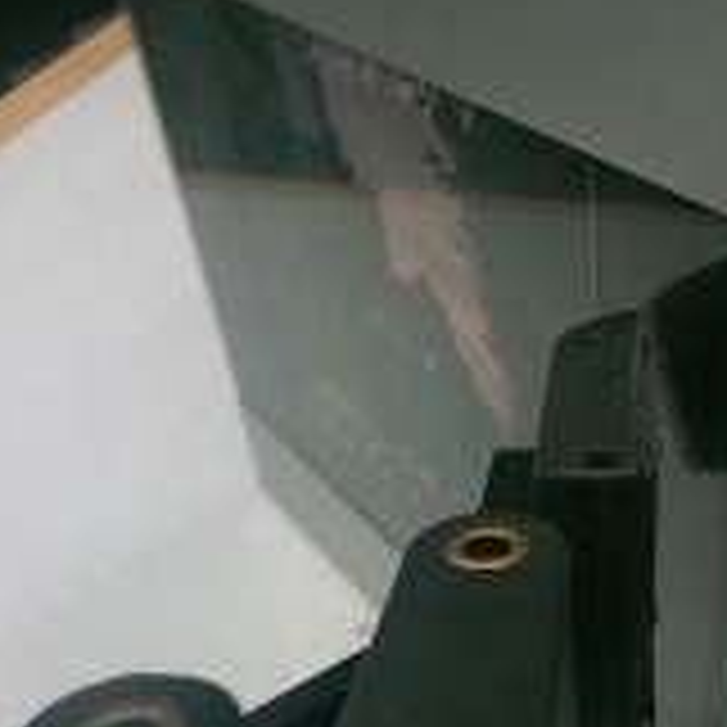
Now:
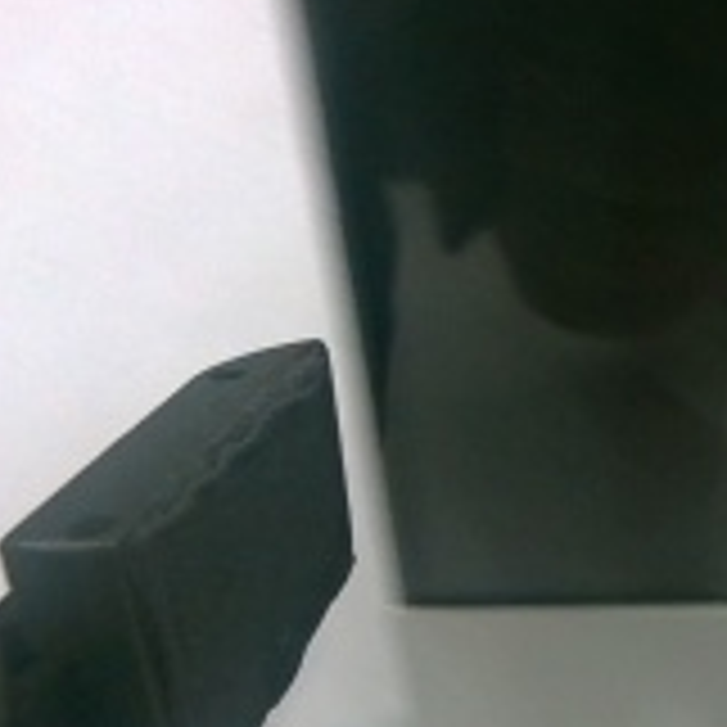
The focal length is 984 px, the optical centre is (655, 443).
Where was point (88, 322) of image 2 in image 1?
[113, 420]
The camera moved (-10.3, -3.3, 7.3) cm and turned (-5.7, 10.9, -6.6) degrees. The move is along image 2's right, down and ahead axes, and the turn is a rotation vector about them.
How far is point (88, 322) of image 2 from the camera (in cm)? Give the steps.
Same point in image 1: (113, 420)
Lens distortion: small
With the camera's turn undone = (113, 420) rotated by (5.7, -10.9, 6.6) degrees = (-158, 227)
Disparity in x = -158 - 88 = -246 px
Pixels from centre = -158 - 655 = -813 px
Depth = (focal length * move right - pixels from centre * move ahead) / disparity = (984 * (-10.3) - (-813) * 7.3) / (-246) = (-10135.2 - (-5934.9)) / (-246) = -4200.3 / (-246) = 17.1 cm
